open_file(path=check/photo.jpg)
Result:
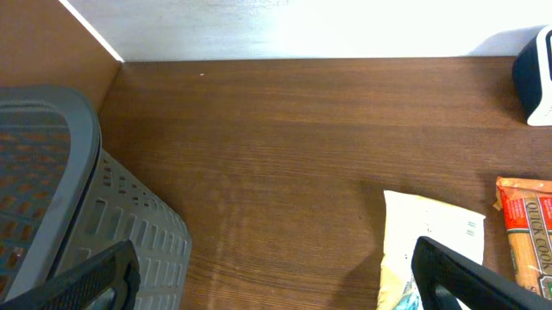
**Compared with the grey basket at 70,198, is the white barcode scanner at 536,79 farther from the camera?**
yes

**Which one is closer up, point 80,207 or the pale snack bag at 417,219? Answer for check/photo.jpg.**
point 80,207

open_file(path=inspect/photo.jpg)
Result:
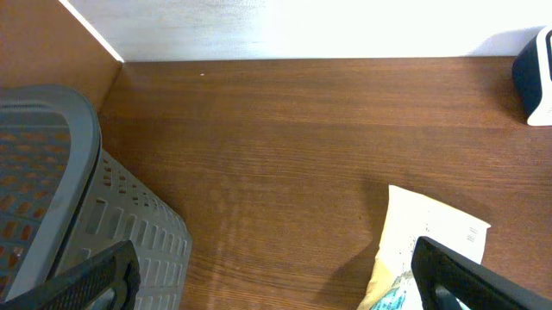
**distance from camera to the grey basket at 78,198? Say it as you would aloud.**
one hundred seventy-five millimetres

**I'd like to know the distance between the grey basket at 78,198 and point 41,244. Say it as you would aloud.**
thirty-one millimetres

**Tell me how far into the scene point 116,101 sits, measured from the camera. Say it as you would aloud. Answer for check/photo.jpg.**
five hundred ninety-nine millimetres

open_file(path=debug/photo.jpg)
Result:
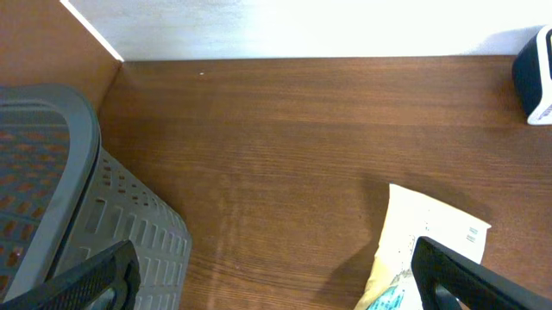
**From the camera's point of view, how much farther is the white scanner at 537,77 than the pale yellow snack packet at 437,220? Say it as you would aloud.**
sixty millimetres

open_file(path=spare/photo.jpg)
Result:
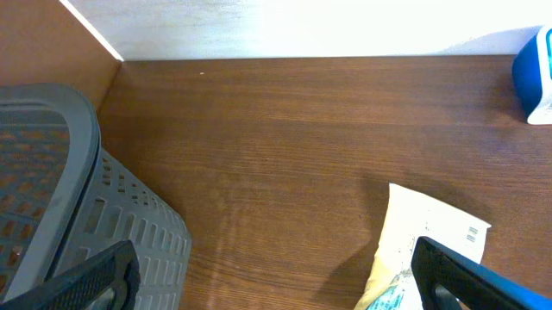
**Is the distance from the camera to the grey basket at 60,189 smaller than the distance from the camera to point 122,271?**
no

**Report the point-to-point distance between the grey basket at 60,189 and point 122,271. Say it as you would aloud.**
one hundred twenty-five millimetres

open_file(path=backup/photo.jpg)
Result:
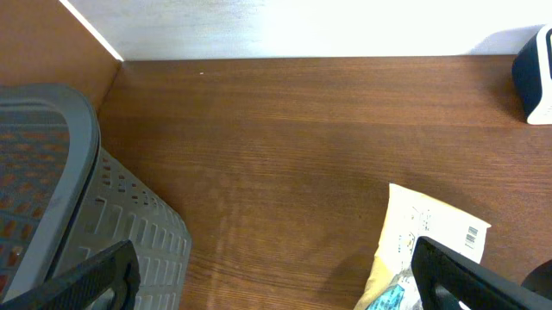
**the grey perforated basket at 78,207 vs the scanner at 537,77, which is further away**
the scanner

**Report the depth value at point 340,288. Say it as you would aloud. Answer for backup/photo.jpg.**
three hundred seventy-five millimetres

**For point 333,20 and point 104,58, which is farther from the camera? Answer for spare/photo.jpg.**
point 104,58

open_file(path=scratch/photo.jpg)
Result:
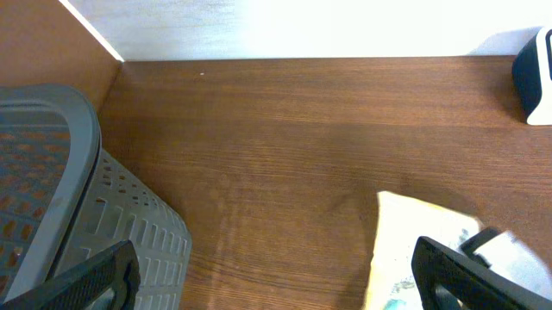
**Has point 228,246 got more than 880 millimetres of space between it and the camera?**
no

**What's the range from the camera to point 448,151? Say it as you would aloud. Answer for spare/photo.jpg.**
four hundred thirty millimetres

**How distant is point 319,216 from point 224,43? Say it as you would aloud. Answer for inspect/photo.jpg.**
three hundred ninety-one millimetres

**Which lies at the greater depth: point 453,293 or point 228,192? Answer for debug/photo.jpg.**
point 228,192

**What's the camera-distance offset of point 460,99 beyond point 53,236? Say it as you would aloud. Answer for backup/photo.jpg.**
three hundred three millimetres

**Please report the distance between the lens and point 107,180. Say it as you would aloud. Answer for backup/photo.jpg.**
two hundred thirty-two millimetres

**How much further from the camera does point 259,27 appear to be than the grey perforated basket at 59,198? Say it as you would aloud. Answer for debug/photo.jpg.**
three hundred forty-eight millimetres

